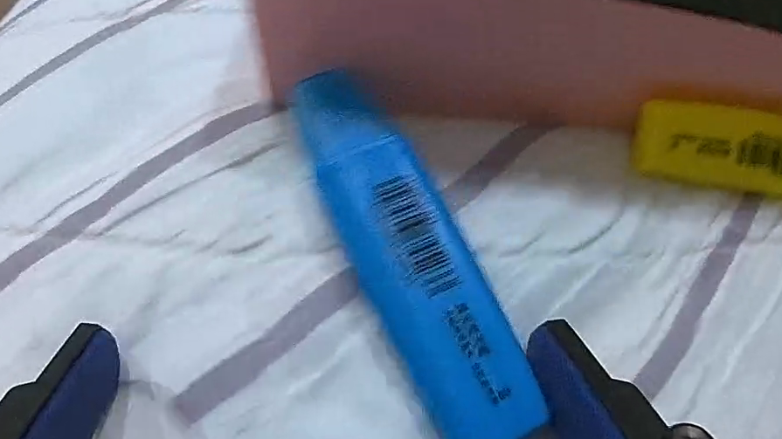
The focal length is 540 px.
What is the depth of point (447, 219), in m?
0.113
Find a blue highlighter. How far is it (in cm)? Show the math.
Pixel: (425, 284)
Opposite edges: (362, 289), (462, 235)
Size in pixels = √((462 − 362)² + (289 − 235)²) = 114 px
True size ≈ 2.4 cm
Depth = focal length × true size / size in pixels = 540 × 2.4 / 114 = 11.4 cm
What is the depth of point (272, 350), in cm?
11.0
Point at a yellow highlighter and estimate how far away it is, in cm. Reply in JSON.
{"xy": [716, 146], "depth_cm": 12.3}
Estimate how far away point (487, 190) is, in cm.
13.2
